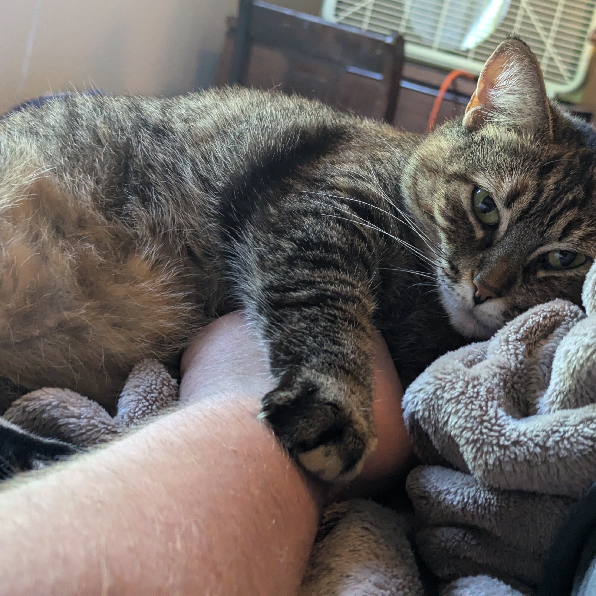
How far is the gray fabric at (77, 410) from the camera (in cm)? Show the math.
Endpoints: (17, 425), (176, 380)
Real span: about 7.0 cm
Apparent span = sqrt((176 - 17)^2 + (425 - 380)^2) = 165 px
Focal length: about 690 px
Distance from the camera = focal length * real span / apparent span = 690 * 7.0 / 165 = 29.3 cm
